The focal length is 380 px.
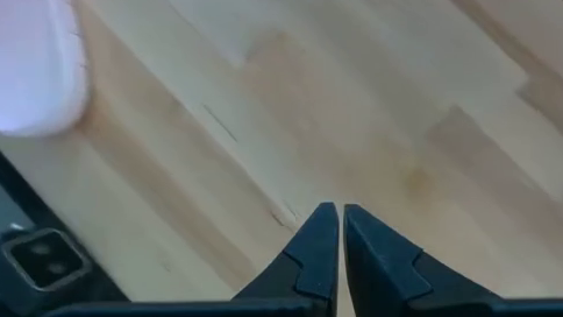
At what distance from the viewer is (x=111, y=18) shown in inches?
11.56

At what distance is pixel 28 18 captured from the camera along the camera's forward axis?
28.6 centimetres

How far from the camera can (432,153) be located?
0.785 ft

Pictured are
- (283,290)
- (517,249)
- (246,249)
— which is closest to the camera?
(283,290)

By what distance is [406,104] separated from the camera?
242 mm

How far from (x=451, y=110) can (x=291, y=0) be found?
0.130m

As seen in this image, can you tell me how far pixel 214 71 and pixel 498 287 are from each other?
241 millimetres

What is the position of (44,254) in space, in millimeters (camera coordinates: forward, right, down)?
(285, -170, 69)

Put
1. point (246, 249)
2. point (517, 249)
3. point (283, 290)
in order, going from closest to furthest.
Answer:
1. point (283, 290)
2. point (517, 249)
3. point (246, 249)

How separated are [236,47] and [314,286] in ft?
0.765

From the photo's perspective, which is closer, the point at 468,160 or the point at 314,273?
the point at 314,273

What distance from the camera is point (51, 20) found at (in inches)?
11.40

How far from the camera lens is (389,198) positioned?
0.814ft

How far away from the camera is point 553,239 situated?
223mm

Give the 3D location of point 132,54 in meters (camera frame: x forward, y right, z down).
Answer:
(0.291, -0.111, -0.078)

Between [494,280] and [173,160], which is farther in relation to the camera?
[173,160]

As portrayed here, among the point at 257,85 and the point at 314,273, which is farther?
the point at 257,85

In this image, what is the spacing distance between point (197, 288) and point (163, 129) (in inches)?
4.73

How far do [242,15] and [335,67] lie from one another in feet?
0.248

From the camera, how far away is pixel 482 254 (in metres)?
0.234

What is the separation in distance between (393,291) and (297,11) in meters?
0.232

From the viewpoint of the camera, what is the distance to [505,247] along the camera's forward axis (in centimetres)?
23.0

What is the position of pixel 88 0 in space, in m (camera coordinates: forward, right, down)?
(0.298, -0.146, -0.120)
